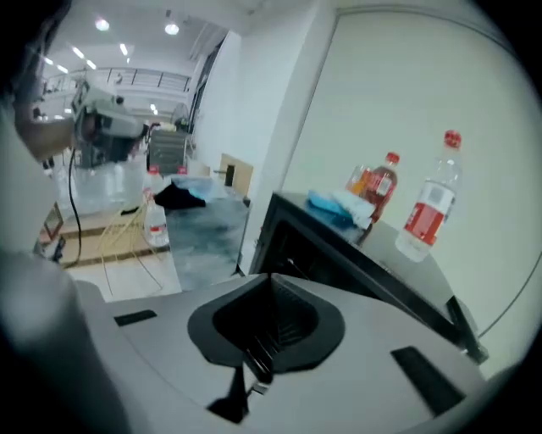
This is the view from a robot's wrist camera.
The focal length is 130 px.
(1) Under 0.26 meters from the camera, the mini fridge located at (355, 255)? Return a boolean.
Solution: true
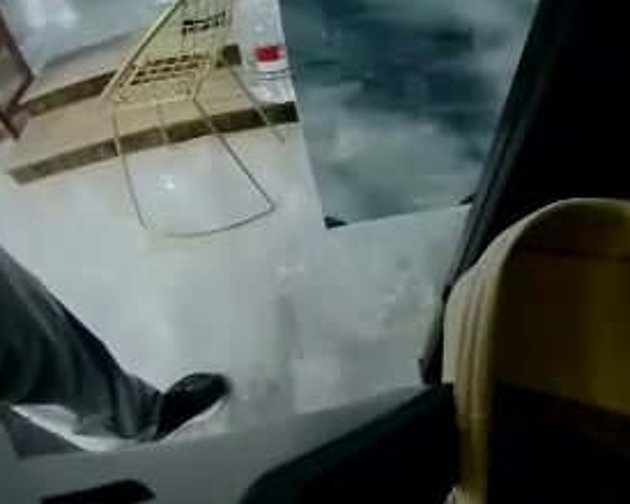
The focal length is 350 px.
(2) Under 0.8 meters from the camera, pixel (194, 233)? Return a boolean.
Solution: false
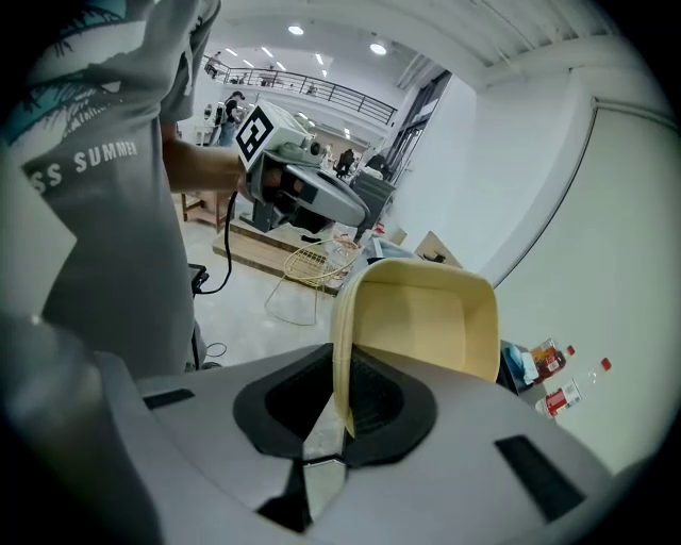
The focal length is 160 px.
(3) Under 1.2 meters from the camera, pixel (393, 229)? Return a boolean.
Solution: false
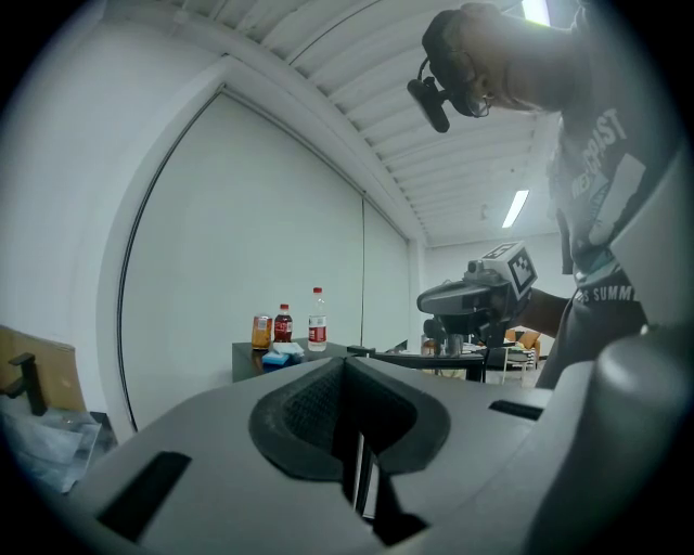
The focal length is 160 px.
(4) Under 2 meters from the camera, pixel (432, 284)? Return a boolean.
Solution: false
